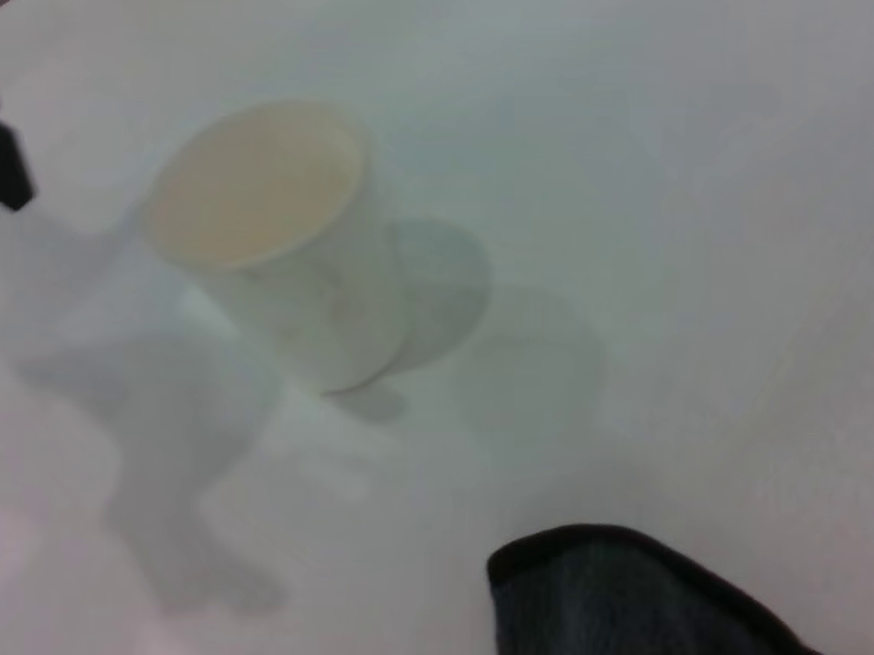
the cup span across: 64 mm
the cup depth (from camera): 307 mm
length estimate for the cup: 99 mm
